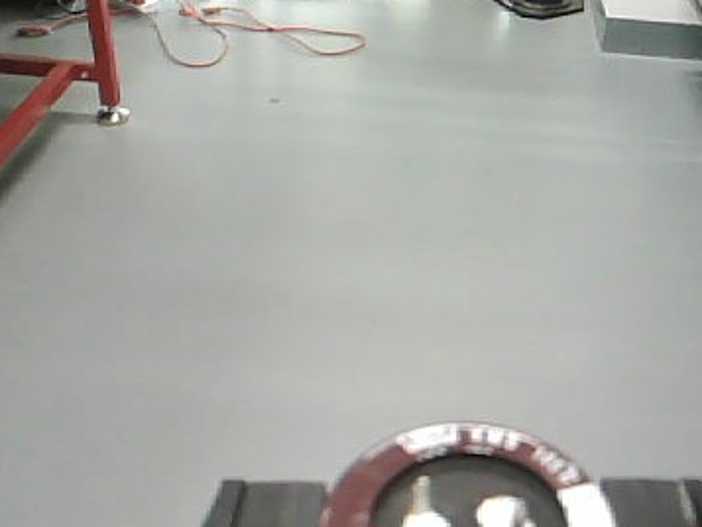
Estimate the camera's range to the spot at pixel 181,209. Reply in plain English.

The estimated depth of the spot at pixel 181,209 from the camera is 216.6 centimeters.

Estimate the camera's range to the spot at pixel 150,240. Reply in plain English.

The estimated depth of the spot at pixel 150,240 from the camera is 205.8 centimeters.

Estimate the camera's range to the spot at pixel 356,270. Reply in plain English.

The estimated depth of the spot at pixel 356,270 from the camera is 199.4 centimeters.

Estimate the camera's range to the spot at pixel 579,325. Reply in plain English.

The estimated depth of the spot at pixel 579,325 from the camera is 192.1 centimeters.

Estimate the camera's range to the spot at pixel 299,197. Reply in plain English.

The estimated depth of the spot at pixel 299,197 from the camera is 221.8 centimeters.

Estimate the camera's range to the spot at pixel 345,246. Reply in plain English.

The estimated depth of the spot at pixel 345,246 from the camera is 205.7 centimeters.

